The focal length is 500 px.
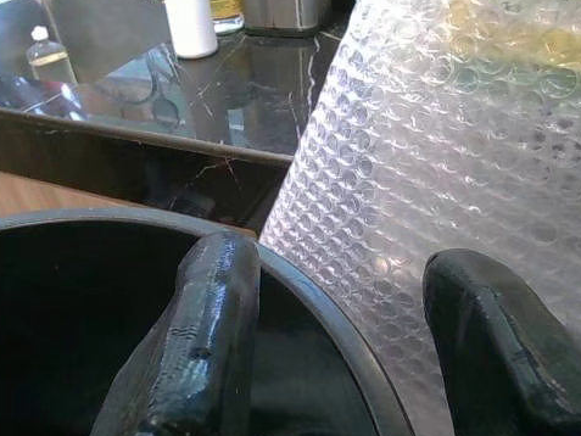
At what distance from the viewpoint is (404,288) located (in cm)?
19.8

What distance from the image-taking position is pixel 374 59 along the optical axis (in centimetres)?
17.5

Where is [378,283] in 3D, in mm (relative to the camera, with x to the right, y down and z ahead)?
(37, 27, 208)

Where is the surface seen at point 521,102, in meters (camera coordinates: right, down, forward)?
(0.065, -0.032, 0.138)

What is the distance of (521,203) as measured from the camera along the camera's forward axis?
0.146 metres

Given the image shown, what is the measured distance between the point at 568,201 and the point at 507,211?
0.055 ft

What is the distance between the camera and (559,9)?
0.419 ft

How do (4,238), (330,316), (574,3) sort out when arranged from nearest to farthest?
(574,3) → (330,316) → (4,238)

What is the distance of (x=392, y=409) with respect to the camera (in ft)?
0.451

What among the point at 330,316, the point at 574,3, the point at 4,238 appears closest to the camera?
the point at 574,3

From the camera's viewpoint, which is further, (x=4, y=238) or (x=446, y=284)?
(x=4, y=238)

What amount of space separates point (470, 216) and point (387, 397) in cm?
6.2

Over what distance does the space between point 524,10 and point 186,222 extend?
0.469 feet

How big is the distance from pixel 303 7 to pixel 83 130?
1.096 feet

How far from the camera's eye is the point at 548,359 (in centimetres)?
6.3

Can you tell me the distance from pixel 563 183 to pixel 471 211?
1.12 inches

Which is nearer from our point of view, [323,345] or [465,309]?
[465,309]

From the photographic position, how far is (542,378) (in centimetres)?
6.1

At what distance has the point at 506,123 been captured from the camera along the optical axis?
0.142m

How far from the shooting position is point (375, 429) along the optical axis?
0.135m

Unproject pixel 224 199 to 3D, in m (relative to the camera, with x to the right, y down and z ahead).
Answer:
(-0.067, -0.019, 0.509)

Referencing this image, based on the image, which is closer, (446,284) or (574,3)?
(446,284)

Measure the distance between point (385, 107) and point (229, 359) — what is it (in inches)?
5.16
